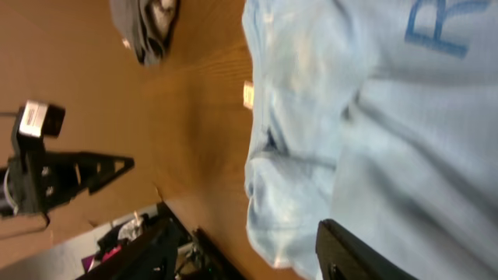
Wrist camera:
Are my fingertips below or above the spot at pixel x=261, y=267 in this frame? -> Above
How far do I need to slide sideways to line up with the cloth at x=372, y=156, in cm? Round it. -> Right 7cm
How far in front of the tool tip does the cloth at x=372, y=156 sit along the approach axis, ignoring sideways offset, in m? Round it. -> 0.06m
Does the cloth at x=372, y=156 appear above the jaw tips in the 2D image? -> Yes
